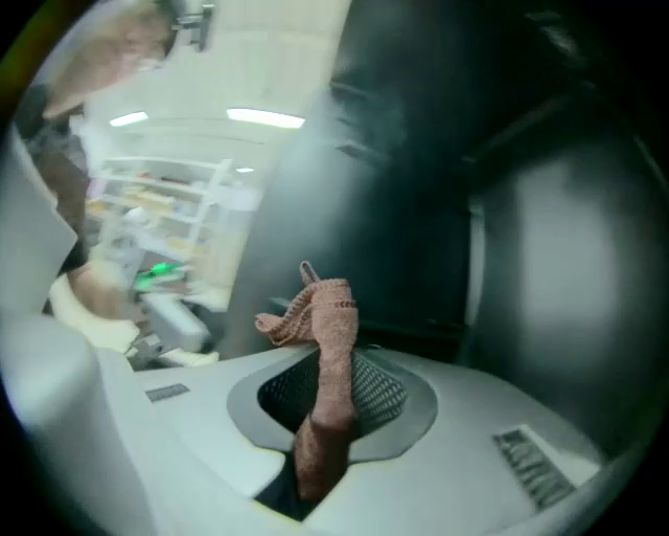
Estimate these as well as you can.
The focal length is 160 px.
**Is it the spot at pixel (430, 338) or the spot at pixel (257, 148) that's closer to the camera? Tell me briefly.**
The spot at pixel (430, 338) is the nearer one.

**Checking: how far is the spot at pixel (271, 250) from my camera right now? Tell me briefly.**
It's 157 millimetres away.

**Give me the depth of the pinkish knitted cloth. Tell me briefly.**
Around 99 millimetres.

